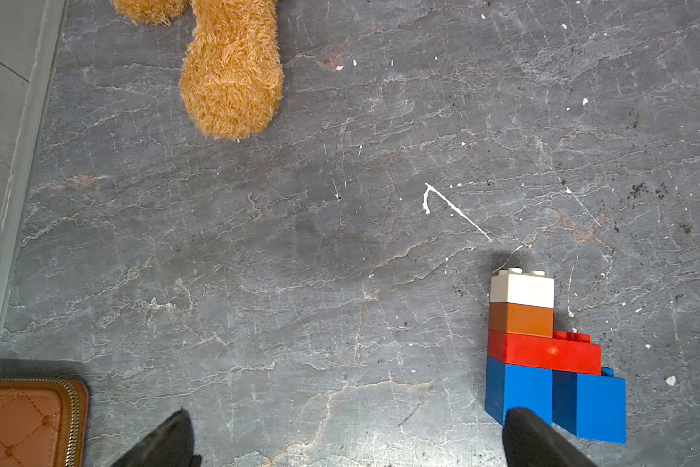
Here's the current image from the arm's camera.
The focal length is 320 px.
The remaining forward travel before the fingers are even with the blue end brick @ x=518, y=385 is 0.09 metres.
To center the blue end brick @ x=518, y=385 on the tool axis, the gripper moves 0.11 metres right and 0.08 metres down.
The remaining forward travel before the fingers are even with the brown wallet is 0.08 metres.
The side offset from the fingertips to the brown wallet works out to 0.24 metres left.
